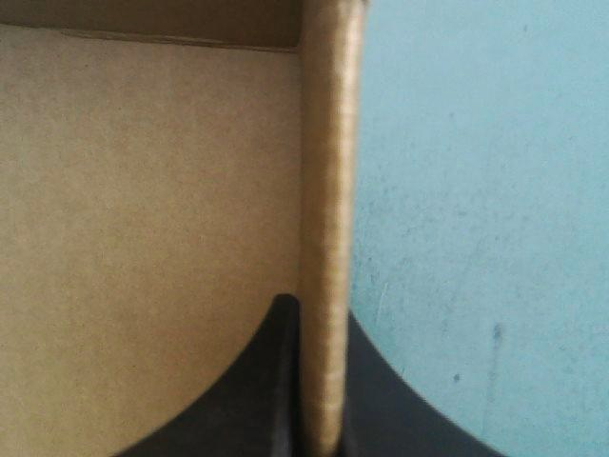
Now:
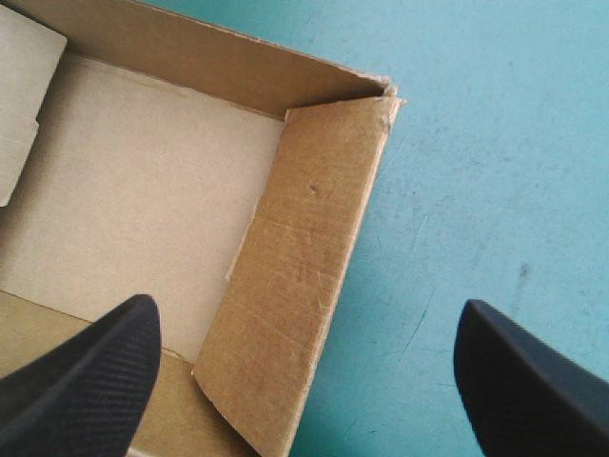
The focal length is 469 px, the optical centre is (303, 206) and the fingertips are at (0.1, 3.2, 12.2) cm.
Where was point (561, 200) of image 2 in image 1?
[525, 250]
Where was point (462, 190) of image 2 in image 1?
[420, 251]
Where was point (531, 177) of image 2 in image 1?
[489, 230]
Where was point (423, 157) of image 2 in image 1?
[375, 219]
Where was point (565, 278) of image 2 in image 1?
[542, 335]
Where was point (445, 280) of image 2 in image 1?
[415, 352]
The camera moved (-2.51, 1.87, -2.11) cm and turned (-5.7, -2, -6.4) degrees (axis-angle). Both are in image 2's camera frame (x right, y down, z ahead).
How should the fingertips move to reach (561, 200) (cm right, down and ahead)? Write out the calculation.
In image 1: (525, 250)
Lens distortion: small
With the camera's turn undone = (525, 250) rotated by (5.7, 2, 6.4) degrees = (540, 229)
Shift in y = 229 - 200 = 29 px
Pixels from centre = 229 - 206 = 23 px
Depth = (focal length * move down - pixels from centre * move ahead) / shift = (469 * 1.87 - 23 * (-2.11)) / 29 = (877.03 - (-48.53)) / 29 = 925.56 / 29 = 31.9 cm
Right of the camera = (x - centre x) * depth / focal length = (561 - 303) * 31.9 / 469 = 17.5 cm
Down from the camera = (y - centre y) * depth / focal length = (200 - 206) * 31.9 / 469 = -0.4 cm
Offset = (right, down, depth) - fingertips = (17.5, -0.4, 31.9) - (0.1, 3.2, 12.2) = (17.4, -3.6, 19.7) cm
Between the fingers? no
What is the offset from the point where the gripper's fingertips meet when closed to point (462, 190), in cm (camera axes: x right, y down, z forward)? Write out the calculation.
In image 1: (420, 251)
Lens distortion: small
With the camera's turn undone = (420, 251) rotated by (5.7, 2, 6.4) degrees = (434, 218)
Shift in x = 434 - 462 = -28 px
Pixels from centre = 434 - 303 = 131 px
Depth = (focal length * move right - pixels from centre * move ahead) / shift = (469 * (-2.51) - 131 * (-2.11)) / (-28) = (-1177.19 - (-276.41)) / (-28) = -900.78 / (-28) = 32.2 cm
Right of the camera = (x - centre x) * depth / focal length = (462 - 303) * 32.2 / 469 = 10.9 cm
Down from the camera = (y - centre y) * depth / focal length = (190 - 206) * 32.2 / 469 = -1.1 cm
Offset = (right, down, depth) - fingertips = (10.9, -1.1, 32.2) - (0.1, 3.2, 12.2) = (10.8, -4.3, 20.0) cm
Between the fingers? no
